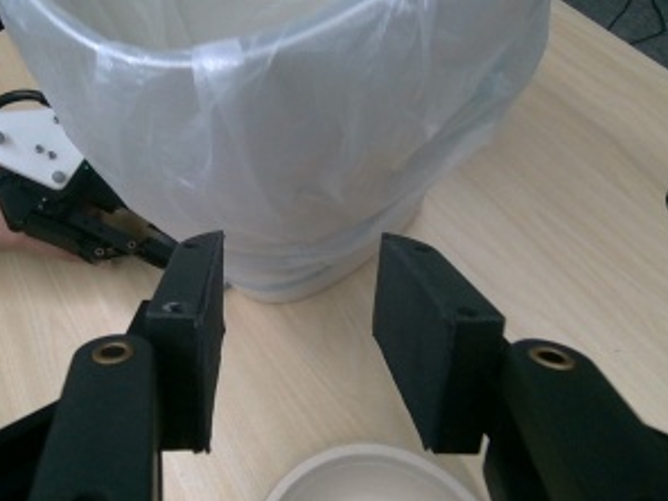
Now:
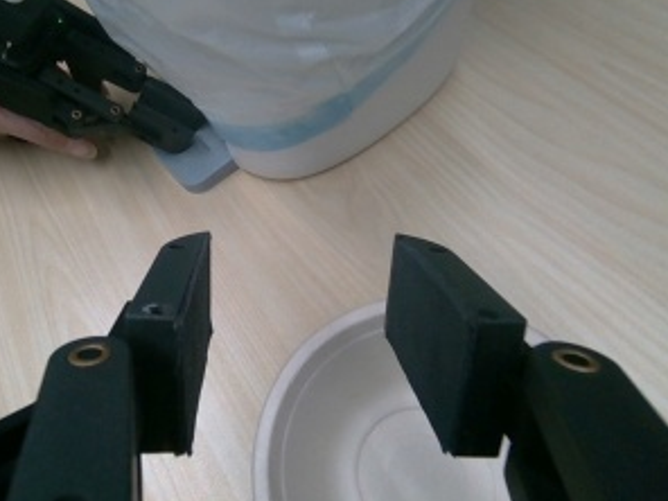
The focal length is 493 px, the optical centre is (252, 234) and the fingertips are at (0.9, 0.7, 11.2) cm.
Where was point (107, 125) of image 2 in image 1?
[125, 256]
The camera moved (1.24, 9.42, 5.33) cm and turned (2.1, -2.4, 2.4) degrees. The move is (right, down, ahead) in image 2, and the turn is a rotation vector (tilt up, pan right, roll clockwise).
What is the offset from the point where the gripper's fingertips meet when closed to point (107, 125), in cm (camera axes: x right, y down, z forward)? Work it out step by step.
Same point in image 1: (125, 256)
Lens distortion: small
Without the rotation = (125, 256) rotated by (-2.1, 2.4, -2.4) degrees = (148, 279)
Disparity in y = 279 - 125 = 154 px
Pixels from centre = 279 - 234 = 45 px
Depth = (focal length * move down - pixels from centre * move ahead) / disparity = (493 * 9.42 - 45 * 5.33) / 154 = (4644.06 - 239.85) / 154 = 4404.21 / 154 = 28.6 cm
Right of the camera = (x - centre x) * depth / focal length = (107 - 252) * 28.6 / 493 = -8.4 cm
Down from the camera = (y - centre y) * depth / focal length = (125 - 234) * 28.6 / 493 = -6.3 cm
From the fingertips = (right, down, depth) - fingertips = (-8.4, -6.3, 28.6) - (0.9, 0.7, 11.2) = (-9.3, -7.0, 17.4) cm
Between the fingers? no
